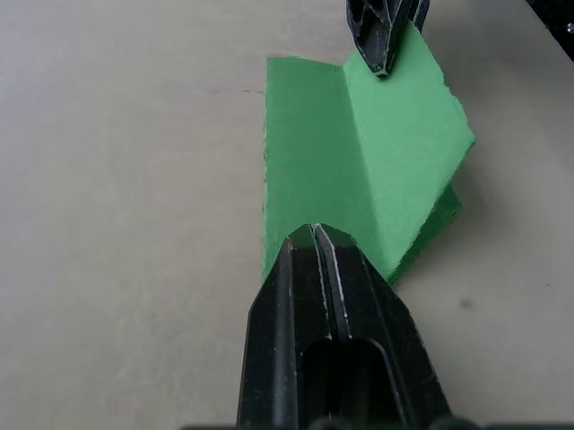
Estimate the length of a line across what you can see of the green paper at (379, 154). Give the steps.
Actual size ≈ 6.8 cm
Opposite edges: (264, 153), (464, 156)
Size in the image = √((464 - 264)² + (156 - 153)²) = 200 px
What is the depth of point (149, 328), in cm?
9.3
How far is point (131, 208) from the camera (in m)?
0.113
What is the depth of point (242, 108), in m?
0.148
